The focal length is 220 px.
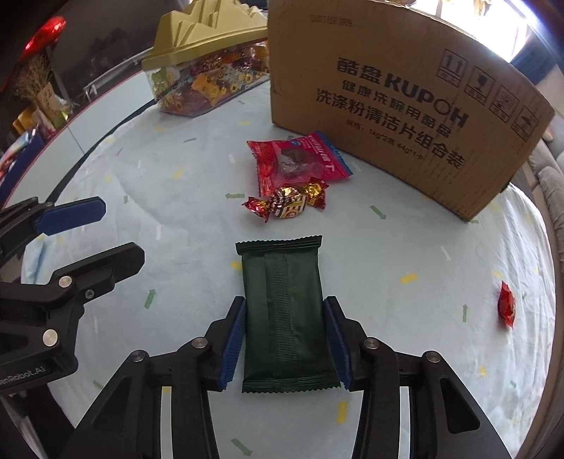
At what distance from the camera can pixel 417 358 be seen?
0.227 ft

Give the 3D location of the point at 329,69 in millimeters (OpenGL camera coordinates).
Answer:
(35, 134, -126)

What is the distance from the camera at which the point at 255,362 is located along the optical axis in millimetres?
102

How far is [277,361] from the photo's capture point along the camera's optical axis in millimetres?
102

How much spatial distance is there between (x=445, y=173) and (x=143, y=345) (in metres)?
0.26

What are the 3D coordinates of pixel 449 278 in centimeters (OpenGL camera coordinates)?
(12.8, -2.8, -13.2)

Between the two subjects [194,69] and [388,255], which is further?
[194,69]

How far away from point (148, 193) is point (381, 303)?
21.2cm

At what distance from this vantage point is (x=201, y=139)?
0.21 metres

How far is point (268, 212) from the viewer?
0.491 ft

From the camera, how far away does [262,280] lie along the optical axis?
0.12 metres

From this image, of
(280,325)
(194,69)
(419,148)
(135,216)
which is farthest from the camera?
(194,69)

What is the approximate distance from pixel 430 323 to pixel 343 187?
0.411 feet

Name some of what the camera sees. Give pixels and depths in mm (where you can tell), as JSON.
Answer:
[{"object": "dark green snack packet", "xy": [283, 311], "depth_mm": 114}, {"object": "cardboard box", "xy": [405, 99], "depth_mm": 113}, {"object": "red snack packet", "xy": [298, 164], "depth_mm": 155}, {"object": "gold-and-red wrapped candy", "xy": [287, 204], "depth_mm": 146}, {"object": "small red candy", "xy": [506, 305]}]

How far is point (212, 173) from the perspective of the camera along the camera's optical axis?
179mm

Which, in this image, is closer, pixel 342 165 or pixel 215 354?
pixel 215 354

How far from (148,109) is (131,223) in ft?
0.83

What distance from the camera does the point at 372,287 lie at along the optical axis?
13.1 cm
